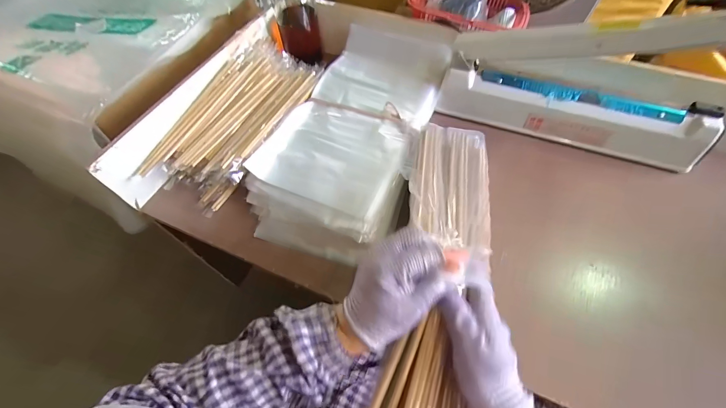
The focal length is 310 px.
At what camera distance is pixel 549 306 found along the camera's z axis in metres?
0.48

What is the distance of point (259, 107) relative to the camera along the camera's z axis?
535mm

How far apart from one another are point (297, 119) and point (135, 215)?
12.35 inches

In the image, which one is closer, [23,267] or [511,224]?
[511,224]

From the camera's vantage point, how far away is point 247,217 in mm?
489

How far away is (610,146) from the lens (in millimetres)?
512

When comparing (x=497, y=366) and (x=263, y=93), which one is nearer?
(x=497, y=366)

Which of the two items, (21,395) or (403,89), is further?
(21,395)

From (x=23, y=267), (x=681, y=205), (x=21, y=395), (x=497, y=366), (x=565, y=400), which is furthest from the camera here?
(x=23, y=267)

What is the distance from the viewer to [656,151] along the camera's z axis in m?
0.48

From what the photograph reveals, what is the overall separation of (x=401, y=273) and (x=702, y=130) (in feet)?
1.70

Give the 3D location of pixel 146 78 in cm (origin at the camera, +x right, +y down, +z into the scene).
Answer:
(-34.1, -19.8, 49.1)

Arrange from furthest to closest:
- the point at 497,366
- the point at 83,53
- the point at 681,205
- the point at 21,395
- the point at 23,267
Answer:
the point at 23,267 > the point at 21,395 > the point at 83,53 > the point at 681,205 > the point at 497,366

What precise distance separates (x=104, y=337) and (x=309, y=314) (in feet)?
5.22

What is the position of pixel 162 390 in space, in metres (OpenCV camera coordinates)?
(-0.172, 0.160, 0.268)

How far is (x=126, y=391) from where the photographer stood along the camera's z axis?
0.27m

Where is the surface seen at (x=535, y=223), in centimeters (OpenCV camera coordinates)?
(29.2, 3.3, 52.6)

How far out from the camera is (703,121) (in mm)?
448

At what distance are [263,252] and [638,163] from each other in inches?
24.43

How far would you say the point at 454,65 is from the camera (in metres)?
0.54

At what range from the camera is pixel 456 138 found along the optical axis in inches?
19.33

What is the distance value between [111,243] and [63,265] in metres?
0.18

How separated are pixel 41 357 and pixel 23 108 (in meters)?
0.99
